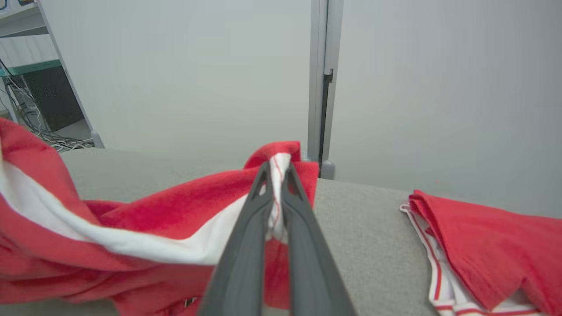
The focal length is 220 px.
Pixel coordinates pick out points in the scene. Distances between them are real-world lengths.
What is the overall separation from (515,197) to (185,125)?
990 mm

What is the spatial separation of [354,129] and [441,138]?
206 mm

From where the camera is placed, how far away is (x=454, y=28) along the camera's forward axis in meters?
0.41

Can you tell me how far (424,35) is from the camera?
0.43m

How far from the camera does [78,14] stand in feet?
2.25

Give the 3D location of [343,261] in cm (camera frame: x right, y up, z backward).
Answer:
(6.4, -10.9, -21.8)

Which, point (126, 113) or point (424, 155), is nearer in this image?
point (424, 155)

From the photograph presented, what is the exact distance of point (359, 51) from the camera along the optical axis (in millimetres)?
487

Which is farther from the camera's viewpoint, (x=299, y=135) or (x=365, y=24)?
(x=299, y=135)

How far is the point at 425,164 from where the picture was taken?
557mm

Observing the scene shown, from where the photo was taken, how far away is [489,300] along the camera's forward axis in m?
0.15

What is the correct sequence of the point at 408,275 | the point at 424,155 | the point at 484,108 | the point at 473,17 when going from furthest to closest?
1. the point at 424,155
2. the point at 484,108
3. the point at 473,17
4. the point at 408,275

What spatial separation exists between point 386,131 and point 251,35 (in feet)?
1.38

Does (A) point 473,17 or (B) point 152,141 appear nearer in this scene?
(A) point 473,17

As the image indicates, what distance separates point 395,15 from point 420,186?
432 millimetres

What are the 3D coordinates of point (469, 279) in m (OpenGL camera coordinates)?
(0.154, -0.102, -0.167)

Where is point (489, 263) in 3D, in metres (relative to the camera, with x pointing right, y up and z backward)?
(0.173, -0.090, -0.168)

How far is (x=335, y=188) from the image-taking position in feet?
1.13

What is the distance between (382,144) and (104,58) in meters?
0.96

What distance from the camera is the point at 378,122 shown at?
0.55m

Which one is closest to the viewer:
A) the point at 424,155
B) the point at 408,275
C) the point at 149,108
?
the point at 408,275

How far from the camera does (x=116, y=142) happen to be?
946 millimetres

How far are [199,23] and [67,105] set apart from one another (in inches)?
78.26
